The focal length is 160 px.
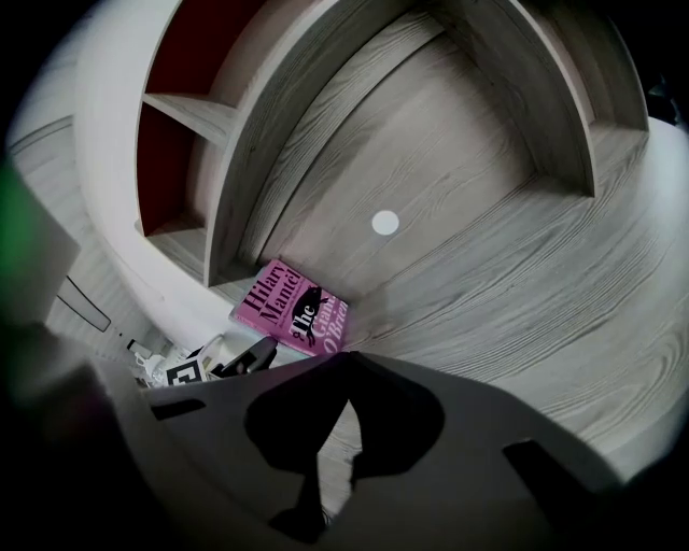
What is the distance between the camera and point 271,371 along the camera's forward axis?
68 mm

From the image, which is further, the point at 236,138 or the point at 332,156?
the point at 332,156

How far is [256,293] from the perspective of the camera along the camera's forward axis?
0.31 m

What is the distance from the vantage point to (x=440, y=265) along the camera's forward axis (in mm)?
271

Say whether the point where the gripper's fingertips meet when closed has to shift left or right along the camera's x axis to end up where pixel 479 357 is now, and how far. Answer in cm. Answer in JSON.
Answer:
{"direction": "right", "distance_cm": 15.7}

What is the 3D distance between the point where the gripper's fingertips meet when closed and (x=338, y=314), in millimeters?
312

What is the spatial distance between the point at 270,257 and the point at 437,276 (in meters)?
0.37

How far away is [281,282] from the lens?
35.7 cm

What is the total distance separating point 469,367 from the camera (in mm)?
146

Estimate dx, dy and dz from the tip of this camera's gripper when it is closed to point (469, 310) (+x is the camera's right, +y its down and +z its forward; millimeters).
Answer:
(170, -2, 80)

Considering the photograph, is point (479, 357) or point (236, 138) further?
point (479, 357)

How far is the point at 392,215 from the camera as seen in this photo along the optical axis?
0.926 feet

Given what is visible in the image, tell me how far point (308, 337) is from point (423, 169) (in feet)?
1.25

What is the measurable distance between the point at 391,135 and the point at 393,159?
0.124 feet

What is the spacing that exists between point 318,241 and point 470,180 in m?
0.31

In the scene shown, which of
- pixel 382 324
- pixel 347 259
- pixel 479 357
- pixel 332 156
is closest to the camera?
pixel 479 357

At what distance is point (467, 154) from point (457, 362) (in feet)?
0.99

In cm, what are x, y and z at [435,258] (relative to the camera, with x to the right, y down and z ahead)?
(16.8, -2.6, 29.1)

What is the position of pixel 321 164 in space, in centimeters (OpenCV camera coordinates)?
(-4.3, -17.6, 23.6)

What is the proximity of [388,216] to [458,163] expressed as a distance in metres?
0.15

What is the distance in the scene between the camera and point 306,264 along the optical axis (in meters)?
0.39

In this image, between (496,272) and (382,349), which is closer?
(496,272)

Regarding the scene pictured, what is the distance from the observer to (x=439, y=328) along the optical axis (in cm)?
20.9

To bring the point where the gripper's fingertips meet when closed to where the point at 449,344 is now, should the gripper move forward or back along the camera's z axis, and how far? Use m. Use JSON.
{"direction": "forward", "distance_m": 0.078}

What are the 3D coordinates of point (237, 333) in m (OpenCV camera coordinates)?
(-0.622, 0.343, 0.790)

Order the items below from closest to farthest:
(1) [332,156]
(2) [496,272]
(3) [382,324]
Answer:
(2) [496,272] → (1) [332,156] → (3) [382,324]

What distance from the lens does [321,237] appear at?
1.088ft
